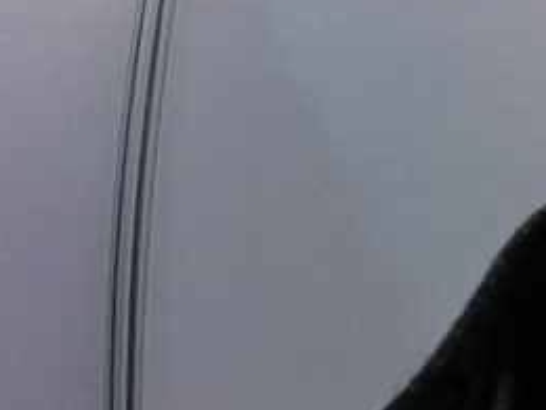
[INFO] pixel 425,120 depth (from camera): 0.528 metres
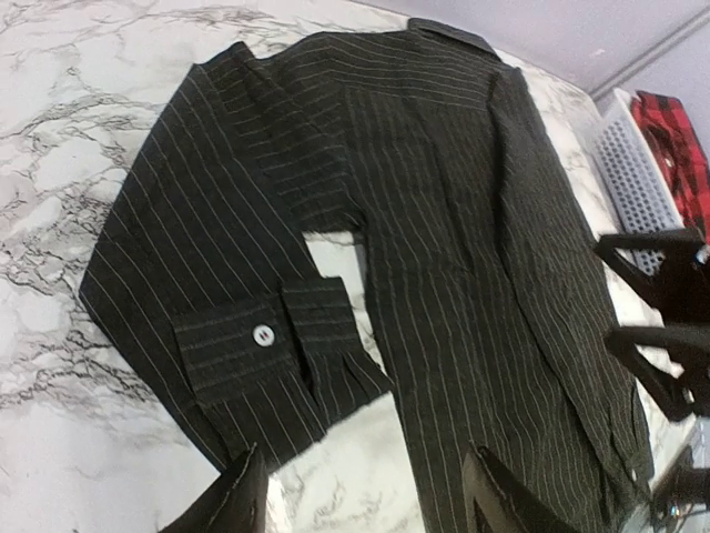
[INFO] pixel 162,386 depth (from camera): 0.183 metres
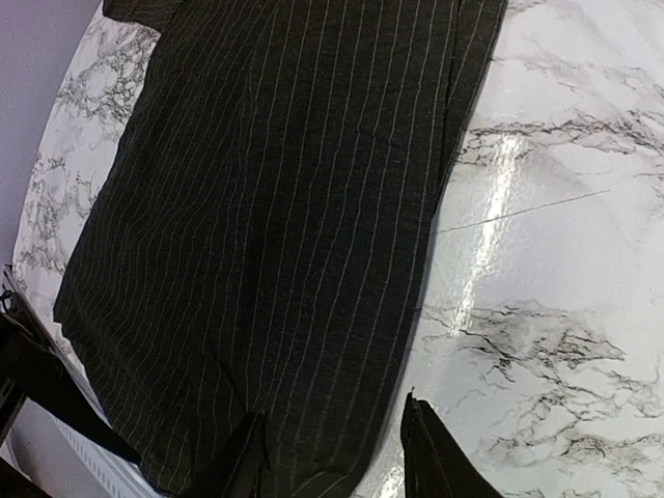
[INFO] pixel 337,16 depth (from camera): 0.220 metres
